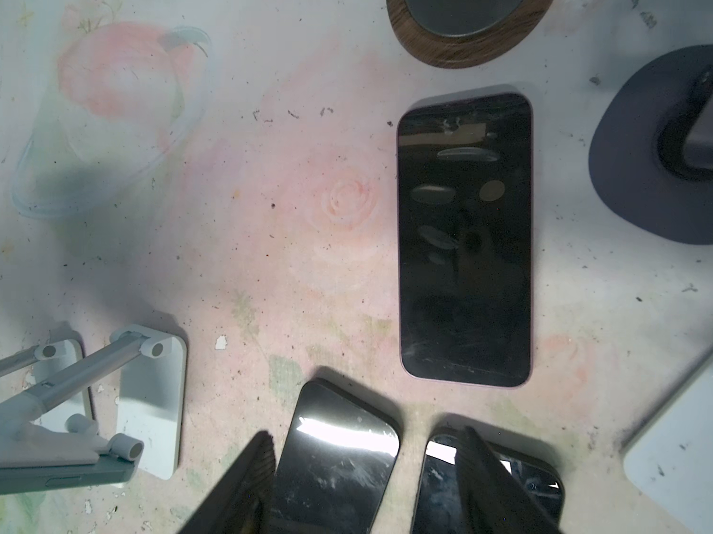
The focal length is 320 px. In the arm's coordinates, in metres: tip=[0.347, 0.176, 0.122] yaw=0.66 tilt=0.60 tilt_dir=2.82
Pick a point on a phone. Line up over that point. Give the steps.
Phone: at (21, 477)
Spot straight below the gripper: (417, 357)
Gap right in the image: about -0.179 m
Gap up in the image: about -0.047 m
Image right, in the arm's axes = (cos(yaw), sin(yaw)) = (cos(0.66), sin(0.66)) = (0.790, 0.613)
Image up, in the arm's axes = (-sin(yaw), cos(yaw)) = (-0.613, 0.790)
Move = gap right * image right + gap up * image up = -0.179 * (0.790, 0.613) + (-0.047) * (-0.613, 0.790) = (-0.113, -0.147) m
Target = tip + move = (0.347, 0.176) + (-0.113, -0.147) = (0.234, 0.029) m
Length of the move = sqrt((-0.113)^2 + (-0.147)^2) = 0.185 m
Lined up to begin with (within 0.02 m)? 0.185 >= 0.02, so no
